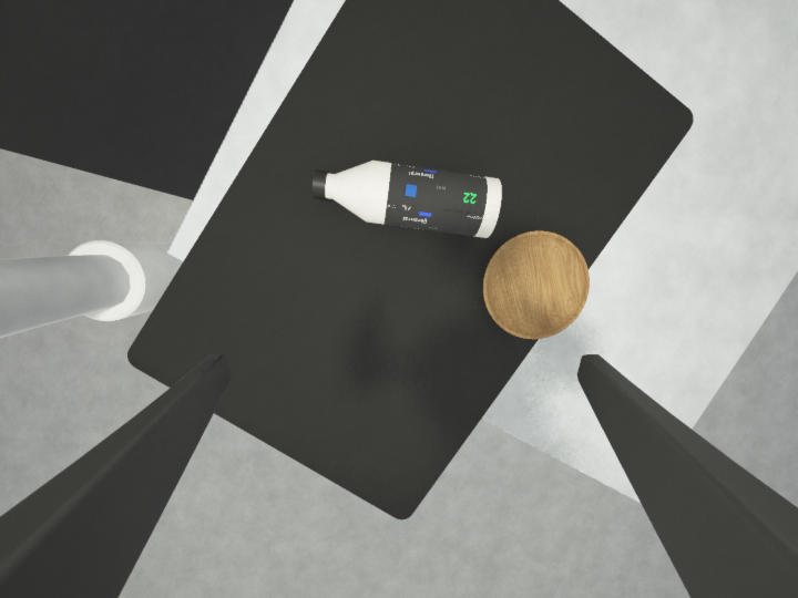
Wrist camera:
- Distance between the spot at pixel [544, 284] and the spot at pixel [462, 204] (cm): 15.9
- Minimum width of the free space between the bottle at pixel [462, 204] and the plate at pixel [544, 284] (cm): 2.5
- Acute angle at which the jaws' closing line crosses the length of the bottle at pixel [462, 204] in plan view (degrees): 8
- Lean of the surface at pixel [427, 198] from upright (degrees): 83
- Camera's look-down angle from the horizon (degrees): 82
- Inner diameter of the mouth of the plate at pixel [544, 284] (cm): 12.2
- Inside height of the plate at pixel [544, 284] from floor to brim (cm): 1.2
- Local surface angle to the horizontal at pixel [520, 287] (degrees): 0
